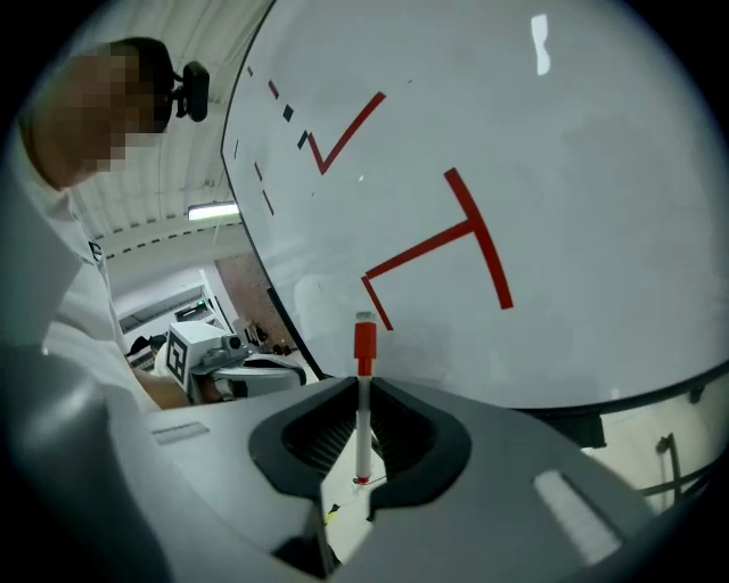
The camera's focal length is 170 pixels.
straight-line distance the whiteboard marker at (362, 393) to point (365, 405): 0.9 cm
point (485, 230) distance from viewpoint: 11.2 cm
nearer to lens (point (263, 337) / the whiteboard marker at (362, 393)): the whiteboard marker at (362, 393)
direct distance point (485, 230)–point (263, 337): 561.3 cm
